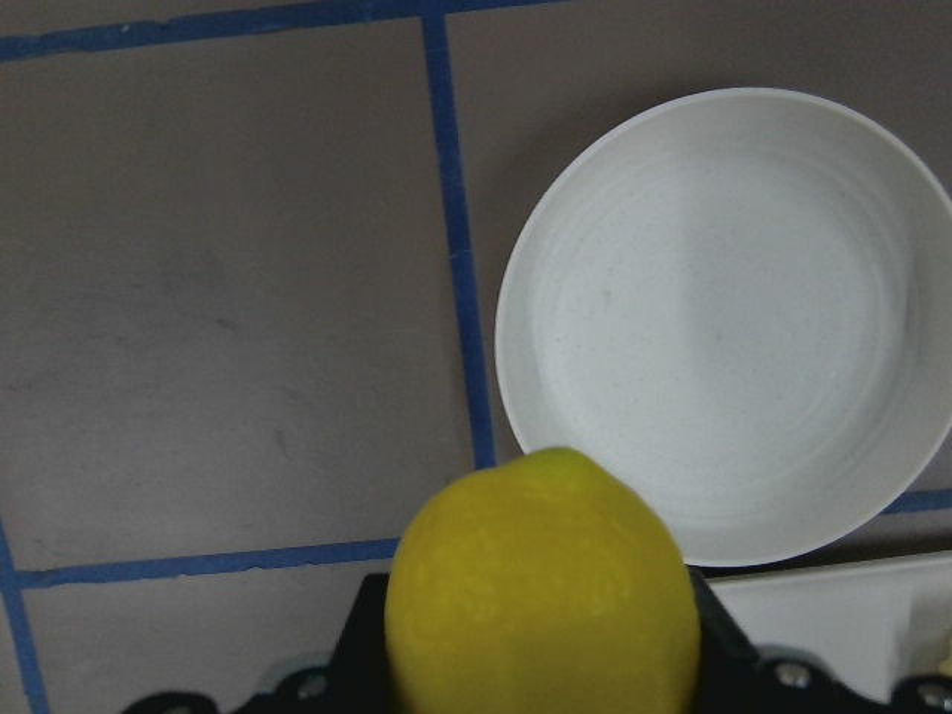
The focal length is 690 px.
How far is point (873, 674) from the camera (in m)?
0.335
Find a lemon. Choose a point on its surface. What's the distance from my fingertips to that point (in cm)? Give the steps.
Where the fingertips would meet: at (530, 608), depth ≈ 16.0 cm
Lemon: at (540, 595), depth ≈ 12.4 cm
Ahead = object depth − fingertip depth = 12.4 − 16.0 = -3.6 cm
Right of the fingertips ≈ -0.1 cm
Down from the fingertips ≈ -1.5 cm
Distance = √(ahead² + right² + down²) = √((-3.6)² + (-0.1)² + (-1.5)²) = 3.9 cm
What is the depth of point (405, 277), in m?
0.308
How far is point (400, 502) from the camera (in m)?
0.330
